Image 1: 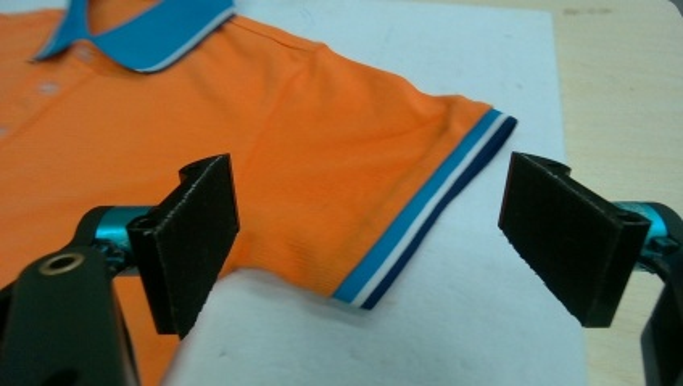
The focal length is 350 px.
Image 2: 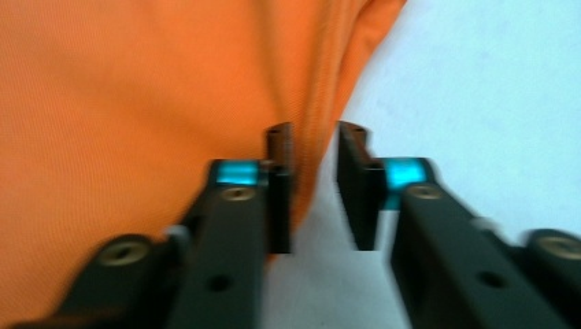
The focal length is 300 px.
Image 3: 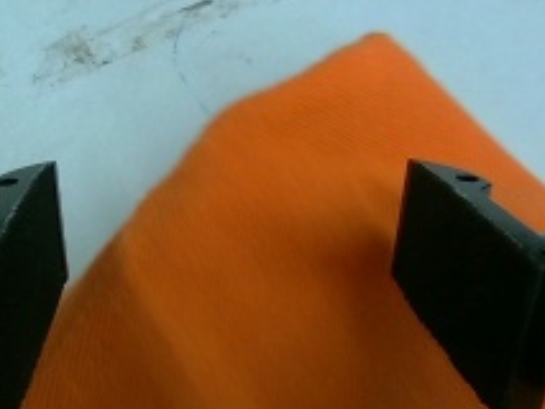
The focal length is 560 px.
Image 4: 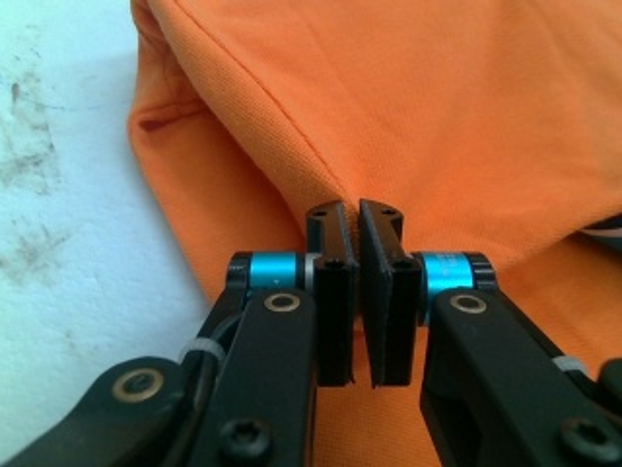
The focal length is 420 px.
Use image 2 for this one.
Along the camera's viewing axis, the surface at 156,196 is 11.2 centimetres out.
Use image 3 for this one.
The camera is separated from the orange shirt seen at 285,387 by 11.3 centimetres.
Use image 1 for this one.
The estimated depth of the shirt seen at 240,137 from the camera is 21.4 centimetres.
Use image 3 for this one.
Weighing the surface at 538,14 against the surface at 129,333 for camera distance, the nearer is the surface at 129,333.
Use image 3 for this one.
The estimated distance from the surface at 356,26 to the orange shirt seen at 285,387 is 10.5 centimetres.
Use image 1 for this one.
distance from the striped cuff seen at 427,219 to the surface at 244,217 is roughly 9.2 centimetres
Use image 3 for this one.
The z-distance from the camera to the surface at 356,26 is 16.7 centimetres.
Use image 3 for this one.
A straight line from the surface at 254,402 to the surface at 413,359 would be 3.2 centimetres long.
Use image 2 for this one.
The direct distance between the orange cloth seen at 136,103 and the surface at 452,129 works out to 14.3 centimetres.
